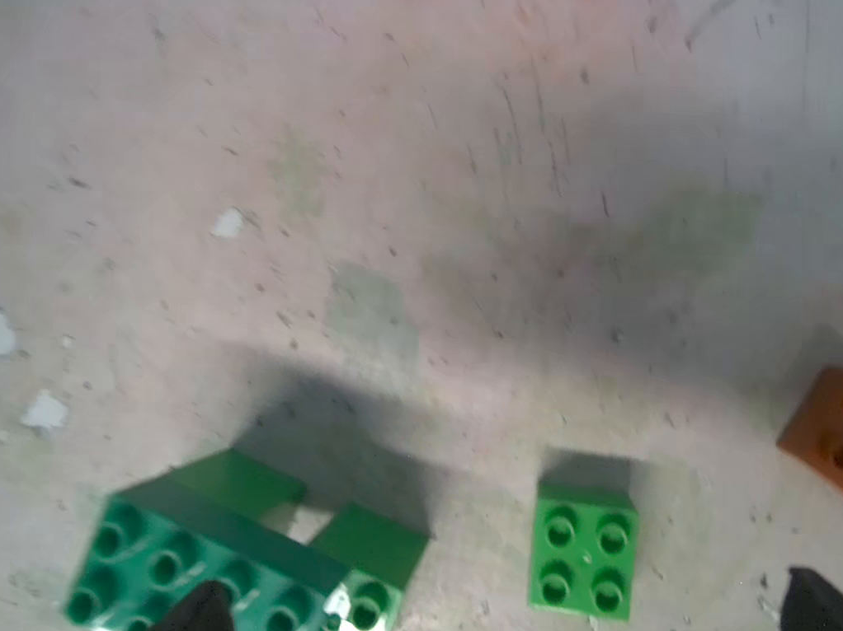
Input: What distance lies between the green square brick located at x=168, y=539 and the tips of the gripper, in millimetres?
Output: 96
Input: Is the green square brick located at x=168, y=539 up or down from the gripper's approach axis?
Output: down
